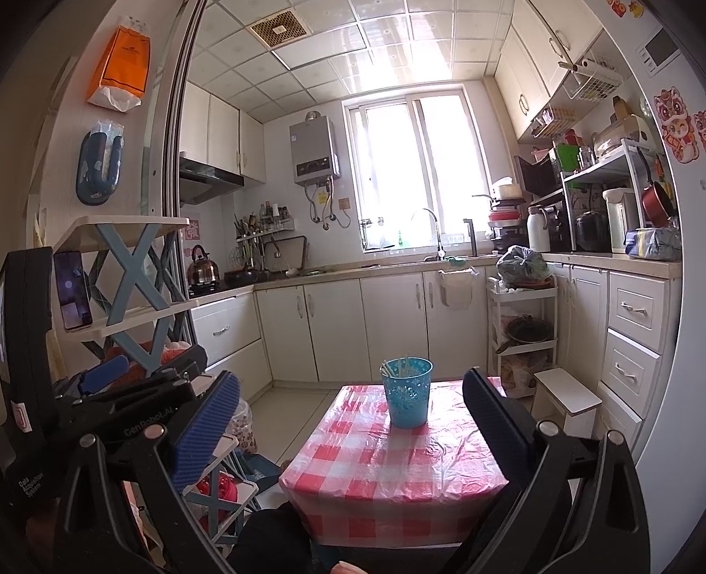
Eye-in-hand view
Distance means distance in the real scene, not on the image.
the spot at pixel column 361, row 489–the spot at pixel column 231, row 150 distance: 2.20 meters.
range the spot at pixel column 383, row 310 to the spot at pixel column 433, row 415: 0.98 meters.
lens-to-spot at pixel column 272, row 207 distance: 2.16 meters.
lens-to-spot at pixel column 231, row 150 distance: 1.79 meters.
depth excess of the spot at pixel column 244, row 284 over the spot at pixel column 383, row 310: 0.26 meters.
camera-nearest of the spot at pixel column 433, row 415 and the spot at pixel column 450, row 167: The spot at pixel column 433, row 415.
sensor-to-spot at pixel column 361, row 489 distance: 0.43 meters.
